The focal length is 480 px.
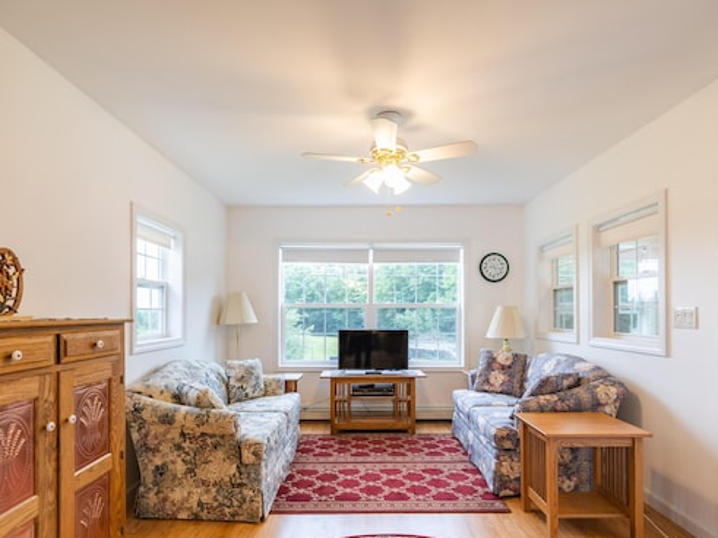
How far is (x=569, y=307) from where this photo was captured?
466cm

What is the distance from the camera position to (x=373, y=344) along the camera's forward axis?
5.30 meters

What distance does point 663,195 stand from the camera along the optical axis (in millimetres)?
3033

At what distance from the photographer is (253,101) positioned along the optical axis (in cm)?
284

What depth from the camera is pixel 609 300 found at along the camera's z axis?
390 centimetres

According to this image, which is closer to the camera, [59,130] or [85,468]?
[85,468]

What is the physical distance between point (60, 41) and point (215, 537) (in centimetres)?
267

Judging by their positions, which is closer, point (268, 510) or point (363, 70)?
point (363, 70)

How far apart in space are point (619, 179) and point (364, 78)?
219 cm

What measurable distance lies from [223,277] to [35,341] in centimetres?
382

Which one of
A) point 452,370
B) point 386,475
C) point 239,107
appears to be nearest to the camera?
point 239,107

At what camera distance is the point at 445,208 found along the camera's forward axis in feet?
18.7

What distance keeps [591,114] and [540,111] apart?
1.14ft

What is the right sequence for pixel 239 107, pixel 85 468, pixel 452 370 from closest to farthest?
pixel 85 468
pixel 239 107
pixel 452 370

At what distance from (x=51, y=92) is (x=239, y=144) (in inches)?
50.8

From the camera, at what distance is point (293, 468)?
382cm

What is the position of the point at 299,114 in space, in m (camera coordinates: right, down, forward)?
(-0.37, -0.96, 3.01)

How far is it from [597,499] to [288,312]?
3.85m

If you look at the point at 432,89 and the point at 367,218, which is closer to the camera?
the point at 432,89

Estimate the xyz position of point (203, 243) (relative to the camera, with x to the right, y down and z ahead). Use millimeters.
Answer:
(-1574, -255, 4848)

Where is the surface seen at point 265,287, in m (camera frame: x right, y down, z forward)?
(-1.11, 0.22, 5.64)

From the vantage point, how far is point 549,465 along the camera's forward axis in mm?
2628

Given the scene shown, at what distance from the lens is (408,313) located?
580 centimetres
